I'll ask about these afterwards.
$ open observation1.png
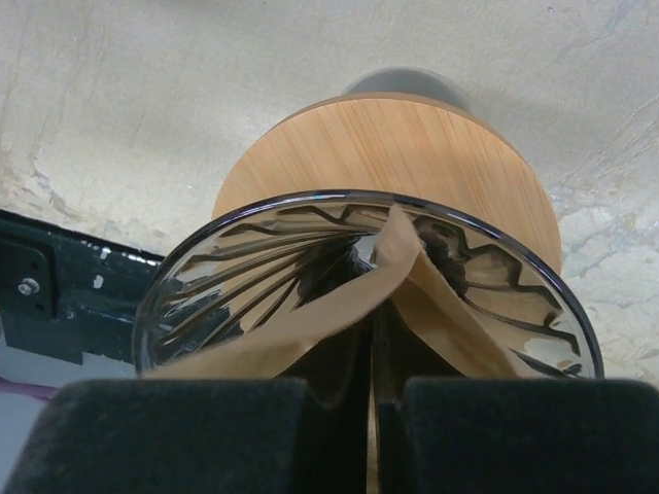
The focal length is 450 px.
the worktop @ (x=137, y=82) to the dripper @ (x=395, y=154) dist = 21.8 centimetres
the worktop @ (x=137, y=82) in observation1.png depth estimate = 28.5 centimetres
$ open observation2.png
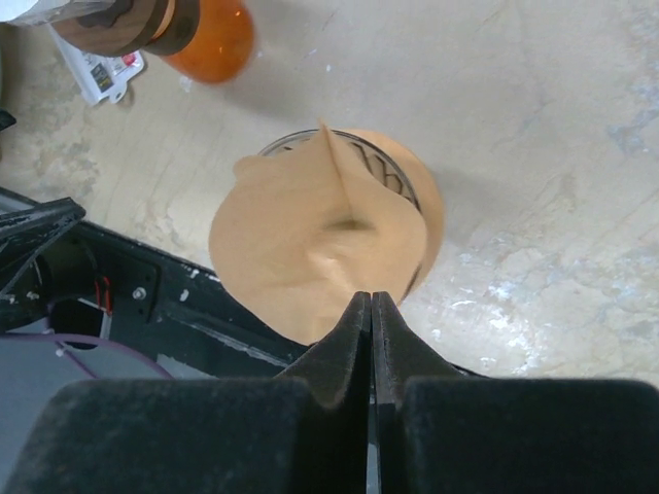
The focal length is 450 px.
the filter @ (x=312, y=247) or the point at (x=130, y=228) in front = the filter @ (x=312, y=247)
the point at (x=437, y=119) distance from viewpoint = 39.9 centimetres
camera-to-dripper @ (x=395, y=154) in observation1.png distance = 13.1 centimetres
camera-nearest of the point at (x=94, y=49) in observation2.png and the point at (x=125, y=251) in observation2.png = the point at (x=94, y=49) in observation2.png
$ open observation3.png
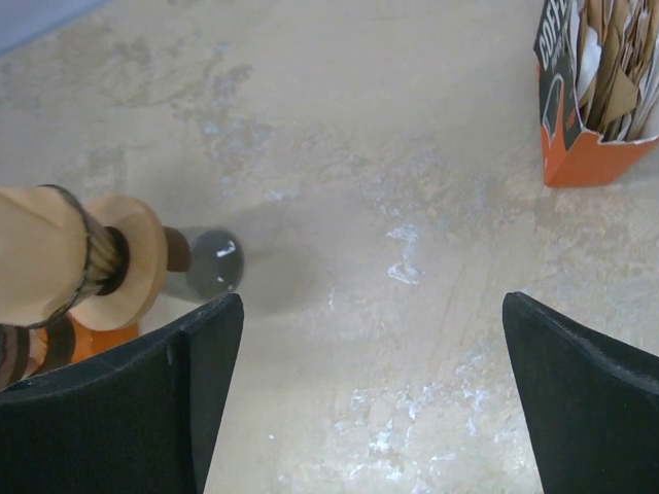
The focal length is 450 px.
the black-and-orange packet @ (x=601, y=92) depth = 26.4 centimetres
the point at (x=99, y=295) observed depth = 39.9 centimetres
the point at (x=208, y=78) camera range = 57.5 centimetres
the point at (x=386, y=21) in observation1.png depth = 24.1 centimetres
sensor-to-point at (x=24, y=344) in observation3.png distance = 45.5 centimetres
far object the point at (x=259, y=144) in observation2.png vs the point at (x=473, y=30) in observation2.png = the point at (x=259, y=144) in observation2.png
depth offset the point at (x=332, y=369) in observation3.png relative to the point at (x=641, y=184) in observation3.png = 10.6 centimetres
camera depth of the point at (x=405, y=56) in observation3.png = 46.1 centimetres
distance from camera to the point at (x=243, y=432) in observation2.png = 3.3 centimetres
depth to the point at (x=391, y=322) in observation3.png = 43.4 centimetres
